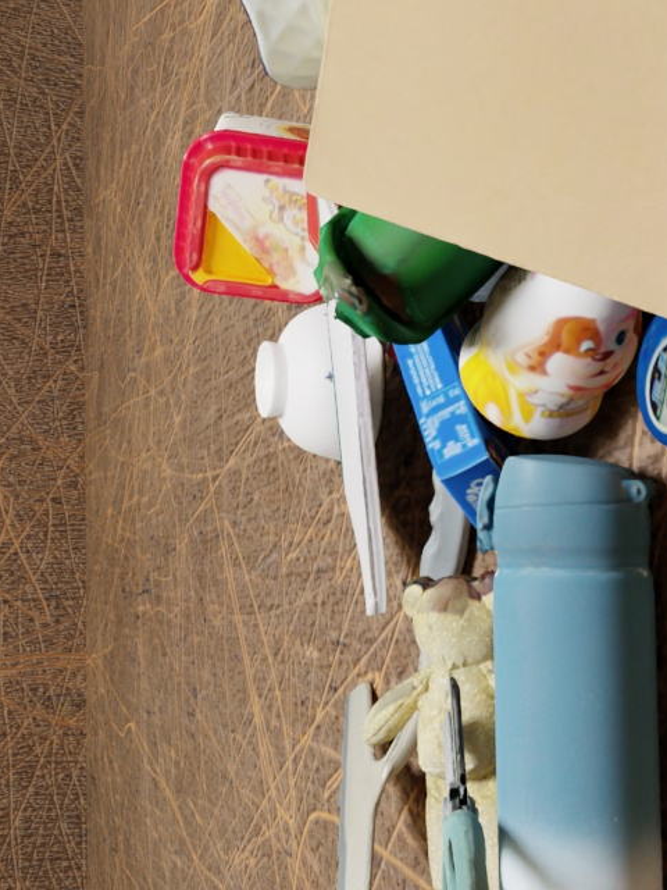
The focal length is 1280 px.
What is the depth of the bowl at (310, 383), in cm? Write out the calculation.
Edge pixels: (321, 303), (321, 457)
Physical size ≈ 10.1 cm
Apparent size = 457 - 303 = 154 px
Depth = focal length × physical size / apparent size = 1280 × 10.1 / 154 = 83.9 cm
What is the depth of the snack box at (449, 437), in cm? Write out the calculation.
Edge pixels: (395, 345), (476, 526)
Physical size ≈ 9.1 cm
Apparent size = √((476 - 395)² + (526 - 345)²) = 198 px
Depth = focal length × physical size / apparent size = 1280 × 9.1 / 198 = 58.8 cm
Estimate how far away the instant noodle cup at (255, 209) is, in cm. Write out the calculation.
Edge pixels: (246, 115), (246, 298)
Physical size ≈ 12.7 cm
Apparent size = 298 - 115 = 183 px
Depth = focal length × physical size / apparent size = 1280 × 12.7 / 183 = 88.8 cm
